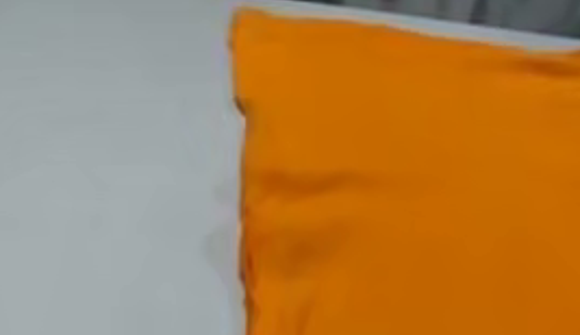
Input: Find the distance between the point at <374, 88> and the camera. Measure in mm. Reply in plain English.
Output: In camera coordinates, the point at <374, 88> has a depth of 499 mm.
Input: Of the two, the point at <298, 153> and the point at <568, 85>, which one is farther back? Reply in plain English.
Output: Comparing the point at <298, 153> with the point at <568, 85>, the object at greater depth is the point at <568, 85>.
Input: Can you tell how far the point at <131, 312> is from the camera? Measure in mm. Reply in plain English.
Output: From the viewpoint of this photo, the point at <131, 312> is 256 mm away.
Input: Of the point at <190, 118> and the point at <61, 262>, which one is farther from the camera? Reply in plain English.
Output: Comparing how far the point at <61, 262> and the point at <190, 118> are from the camera, the farther is the point at <190, 118>.
